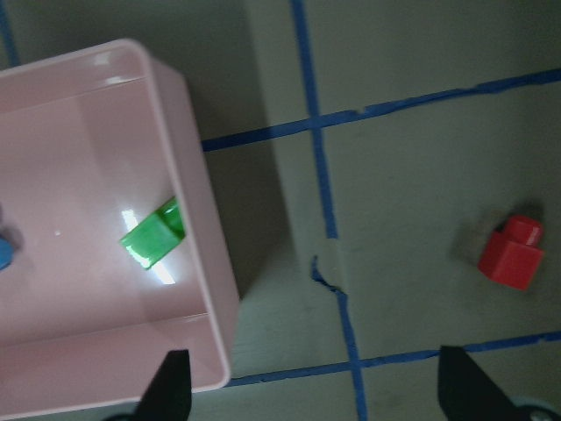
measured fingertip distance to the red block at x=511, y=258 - 25.9 cm.
